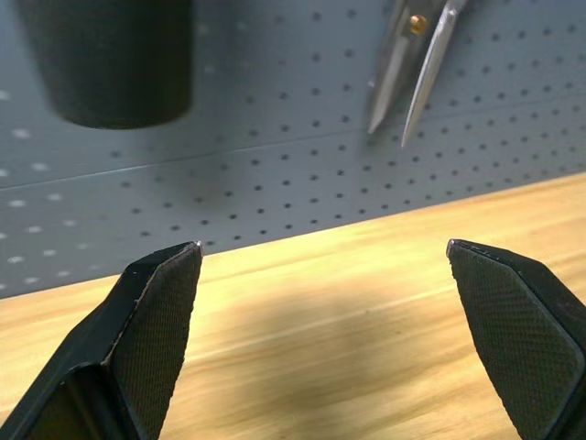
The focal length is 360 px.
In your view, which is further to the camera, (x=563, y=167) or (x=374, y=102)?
(x=563, y=167)

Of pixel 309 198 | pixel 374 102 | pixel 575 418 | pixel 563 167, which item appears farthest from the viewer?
pixel 563 167

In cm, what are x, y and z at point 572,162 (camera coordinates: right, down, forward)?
(31.0, -6.6, 38.8)

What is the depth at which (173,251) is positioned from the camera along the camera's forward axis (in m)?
0.093

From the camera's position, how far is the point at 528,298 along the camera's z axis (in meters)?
0.070

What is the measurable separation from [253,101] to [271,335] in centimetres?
17.0

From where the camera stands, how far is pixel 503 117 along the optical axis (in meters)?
0.322

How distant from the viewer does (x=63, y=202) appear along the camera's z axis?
0.879 ft

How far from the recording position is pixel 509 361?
76mm

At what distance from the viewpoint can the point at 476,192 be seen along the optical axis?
379mm

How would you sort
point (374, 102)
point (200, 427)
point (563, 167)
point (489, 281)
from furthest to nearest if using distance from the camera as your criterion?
point (563, 167) → point (374, 102) → point (200, 427) → point (489, 281)

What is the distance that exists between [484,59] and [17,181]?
0.359 m

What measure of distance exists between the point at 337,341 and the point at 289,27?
21.6 centimetres

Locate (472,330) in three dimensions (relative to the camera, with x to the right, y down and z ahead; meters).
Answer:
(0.047, 0.028, 0.093)

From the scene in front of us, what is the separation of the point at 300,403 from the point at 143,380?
0.182 meters

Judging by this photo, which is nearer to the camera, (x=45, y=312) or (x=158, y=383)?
(x=158, y=383)

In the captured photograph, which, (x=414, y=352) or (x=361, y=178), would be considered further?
(x=361, y=178)

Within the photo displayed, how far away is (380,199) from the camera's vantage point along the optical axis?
348 mm

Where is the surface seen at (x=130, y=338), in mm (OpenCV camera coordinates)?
(-29, 21, 64)

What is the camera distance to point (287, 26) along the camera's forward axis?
9.02 inches

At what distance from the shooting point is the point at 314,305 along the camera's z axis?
0.283 metres

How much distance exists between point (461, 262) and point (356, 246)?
0.779 feet

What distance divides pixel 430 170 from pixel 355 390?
0.698 ft
